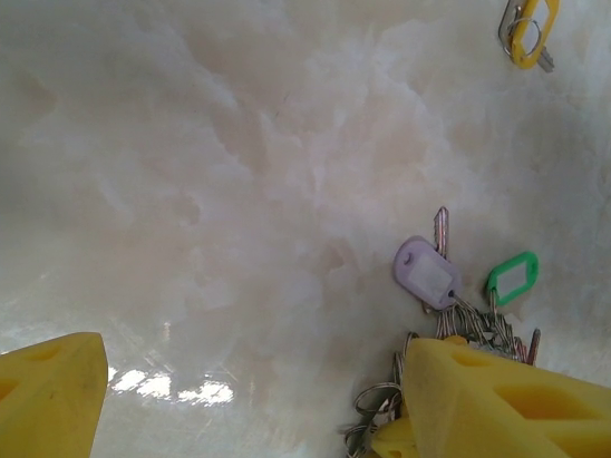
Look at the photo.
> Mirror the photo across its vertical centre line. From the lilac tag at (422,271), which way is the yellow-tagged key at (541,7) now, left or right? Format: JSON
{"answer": "left"}
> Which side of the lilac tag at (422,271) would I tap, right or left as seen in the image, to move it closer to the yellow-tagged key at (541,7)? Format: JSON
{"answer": "left"}
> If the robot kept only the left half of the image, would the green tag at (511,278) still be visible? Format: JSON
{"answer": "no"}
